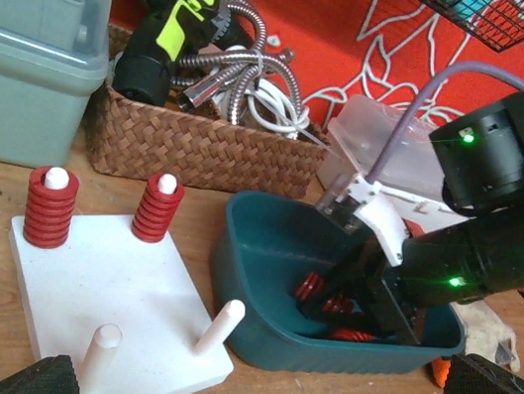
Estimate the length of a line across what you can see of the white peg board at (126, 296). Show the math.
Actual size ≈ 12.1 cm
Endpoints: (28, 331), (188, 275)
Size in the image = √((188 - 28)² + (331 - 275)²) = 170 px
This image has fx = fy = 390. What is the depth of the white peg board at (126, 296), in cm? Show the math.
Depth = focal length · actual size / size in the image = 390 · 12.1 / 170 = 27.8 cm
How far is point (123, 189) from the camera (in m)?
0.380
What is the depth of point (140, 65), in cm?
33.8
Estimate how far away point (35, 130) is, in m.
0.304
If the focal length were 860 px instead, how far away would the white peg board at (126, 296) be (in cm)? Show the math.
Depth = focal length · actual size / size in the image = 860 · 12.1 / 170 = 61.2 cm
